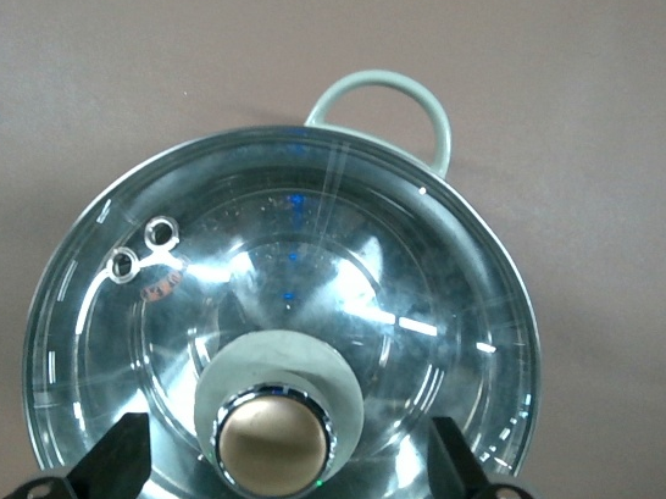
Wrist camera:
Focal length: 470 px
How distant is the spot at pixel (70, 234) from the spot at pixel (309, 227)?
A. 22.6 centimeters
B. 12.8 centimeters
B
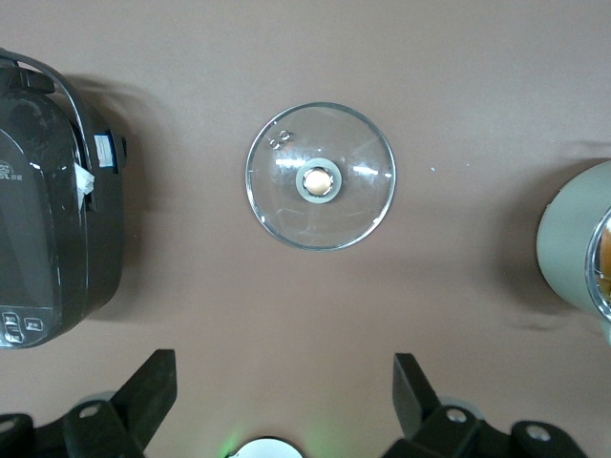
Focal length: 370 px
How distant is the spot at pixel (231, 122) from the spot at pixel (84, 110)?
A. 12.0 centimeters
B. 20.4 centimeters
B
